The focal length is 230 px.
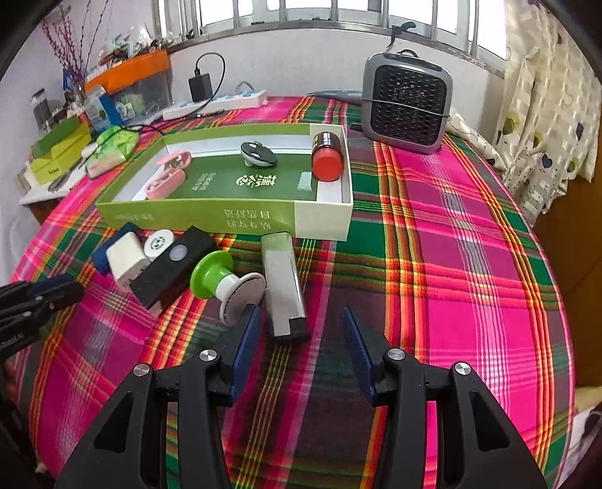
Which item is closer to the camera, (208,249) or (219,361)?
(219,361)

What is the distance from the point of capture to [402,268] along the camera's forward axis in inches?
5.94

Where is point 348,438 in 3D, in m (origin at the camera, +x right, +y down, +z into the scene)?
(0.025, 0.093, 0.087)

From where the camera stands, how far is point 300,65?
48.8 cm

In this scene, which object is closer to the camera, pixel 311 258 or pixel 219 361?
pixel 219 361

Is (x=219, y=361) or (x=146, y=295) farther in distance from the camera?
(x=146, y=295)

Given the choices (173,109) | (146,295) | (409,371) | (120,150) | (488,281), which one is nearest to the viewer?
(409,371)

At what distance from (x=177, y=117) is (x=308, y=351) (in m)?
0.556

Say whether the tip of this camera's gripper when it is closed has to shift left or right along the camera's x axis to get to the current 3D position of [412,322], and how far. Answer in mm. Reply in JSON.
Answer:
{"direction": "right", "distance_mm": 68}

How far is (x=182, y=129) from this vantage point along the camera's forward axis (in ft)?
1.170

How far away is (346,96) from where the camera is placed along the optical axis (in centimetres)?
40.4

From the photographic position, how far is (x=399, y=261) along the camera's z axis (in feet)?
0.507

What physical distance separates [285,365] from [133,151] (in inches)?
16.80

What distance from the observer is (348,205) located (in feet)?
0.463

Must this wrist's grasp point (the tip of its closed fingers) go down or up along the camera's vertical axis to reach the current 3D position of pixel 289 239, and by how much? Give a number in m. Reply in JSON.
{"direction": "up", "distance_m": 0.046}

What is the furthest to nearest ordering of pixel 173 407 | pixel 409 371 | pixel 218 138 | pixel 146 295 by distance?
pixel 218 138, pixel 146 295, pixel 173 407, pixel 409 371

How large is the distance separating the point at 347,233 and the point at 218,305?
0.327 ft

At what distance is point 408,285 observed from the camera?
0.466 ft

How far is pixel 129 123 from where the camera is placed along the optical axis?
18.94 inches

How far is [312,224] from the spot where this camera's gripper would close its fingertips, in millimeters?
62

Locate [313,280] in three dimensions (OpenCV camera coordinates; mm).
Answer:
(9, 18, 147)

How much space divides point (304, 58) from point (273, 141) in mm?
459

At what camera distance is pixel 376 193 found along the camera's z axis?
20.5 centimetres

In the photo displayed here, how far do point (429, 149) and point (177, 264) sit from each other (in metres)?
0.315

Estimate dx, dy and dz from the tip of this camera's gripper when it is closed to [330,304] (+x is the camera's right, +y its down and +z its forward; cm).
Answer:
(1.8, -0.6, 0.7)

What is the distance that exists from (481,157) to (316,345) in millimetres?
425

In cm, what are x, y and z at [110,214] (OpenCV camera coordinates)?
(-18.2, -3.7, 16.7)
